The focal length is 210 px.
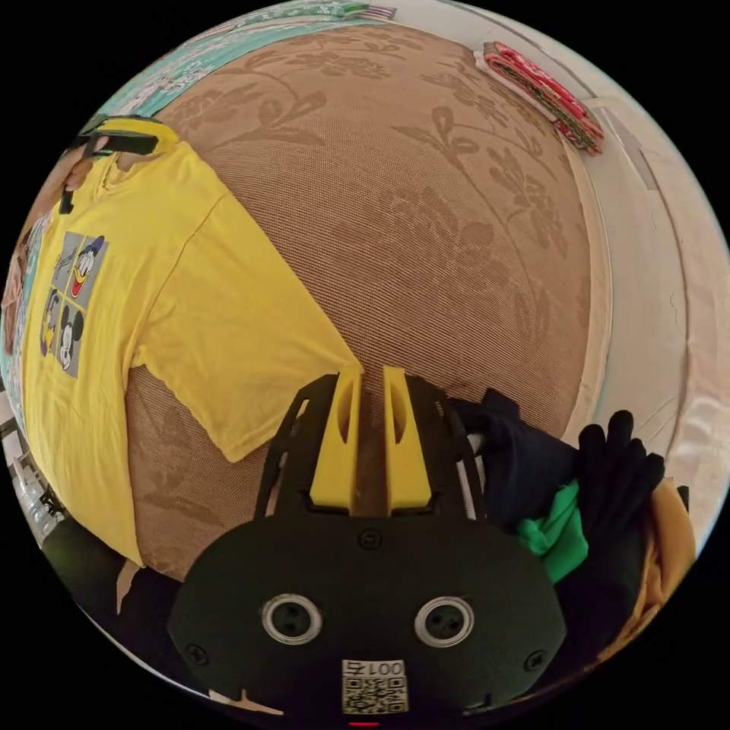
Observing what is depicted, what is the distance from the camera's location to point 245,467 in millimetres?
193

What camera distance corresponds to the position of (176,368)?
164mm
